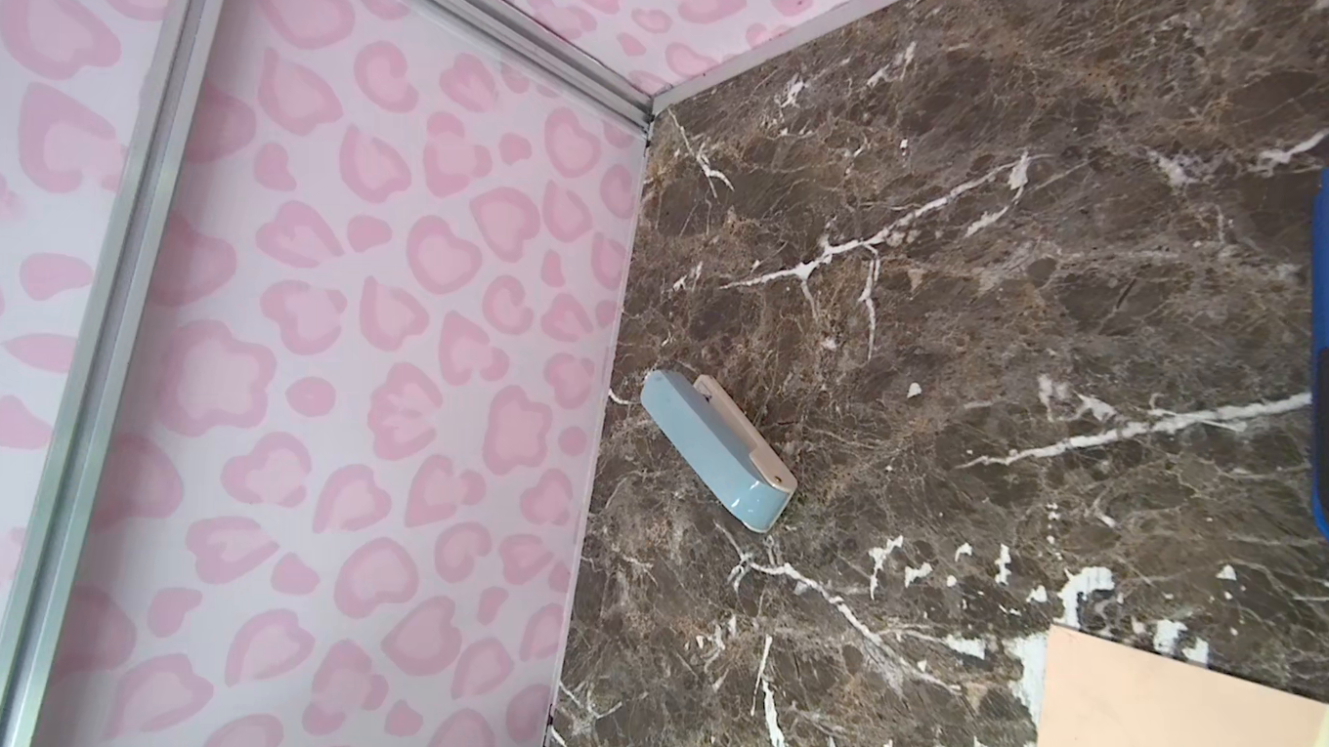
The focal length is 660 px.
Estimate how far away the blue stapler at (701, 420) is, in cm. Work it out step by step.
Actual size ≈ 14.4 cm
Opposite edges: (660, 370), (778, 514)
Apparent size = √((778 - 660)² + (514 - 370)²) = 186 px
Distance from the camera = focal length · actual size / apparent size = 660 · 14.4 / 186 = 51.1 cm
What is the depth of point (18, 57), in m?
0.460
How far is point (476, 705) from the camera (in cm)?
69.5
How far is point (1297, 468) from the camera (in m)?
0.292
